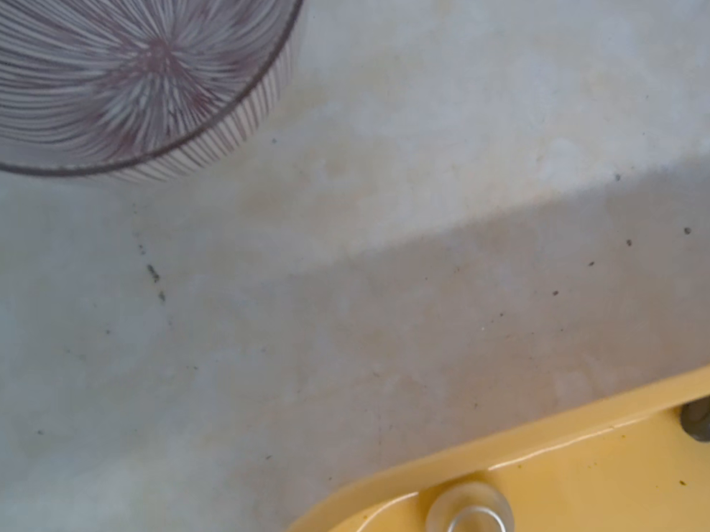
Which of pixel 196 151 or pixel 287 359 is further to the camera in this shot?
pixel 287 359

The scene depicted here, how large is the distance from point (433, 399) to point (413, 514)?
0.117ft

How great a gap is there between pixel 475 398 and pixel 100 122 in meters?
0.144

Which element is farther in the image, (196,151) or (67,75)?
(67,75)

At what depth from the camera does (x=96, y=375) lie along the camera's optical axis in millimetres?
171

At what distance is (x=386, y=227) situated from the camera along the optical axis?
0.173 m

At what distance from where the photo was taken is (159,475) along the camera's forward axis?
0.163m

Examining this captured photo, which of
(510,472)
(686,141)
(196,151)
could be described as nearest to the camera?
(196,151)

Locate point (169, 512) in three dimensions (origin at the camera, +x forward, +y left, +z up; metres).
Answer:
(0.160, 0.059, -0.076)

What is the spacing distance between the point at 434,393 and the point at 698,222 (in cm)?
11.4

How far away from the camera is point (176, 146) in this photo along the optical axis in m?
0.121

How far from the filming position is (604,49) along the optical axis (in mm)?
179

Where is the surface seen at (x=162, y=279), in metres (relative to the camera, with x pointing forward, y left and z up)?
(0.176, 0.063, -0.006)

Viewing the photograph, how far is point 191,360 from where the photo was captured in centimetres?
16.9

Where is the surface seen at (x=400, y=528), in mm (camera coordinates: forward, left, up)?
(148, -15, -80)

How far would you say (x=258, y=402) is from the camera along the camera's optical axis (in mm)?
165

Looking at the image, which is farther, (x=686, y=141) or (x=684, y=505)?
(x=686, y=141)

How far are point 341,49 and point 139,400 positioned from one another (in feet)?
0.438

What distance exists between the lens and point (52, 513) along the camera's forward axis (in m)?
0.164

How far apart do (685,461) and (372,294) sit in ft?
0.398

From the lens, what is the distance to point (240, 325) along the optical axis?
170 millimetres

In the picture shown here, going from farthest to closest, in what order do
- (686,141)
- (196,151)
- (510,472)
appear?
(686,141) > (510,472) > (196,151)
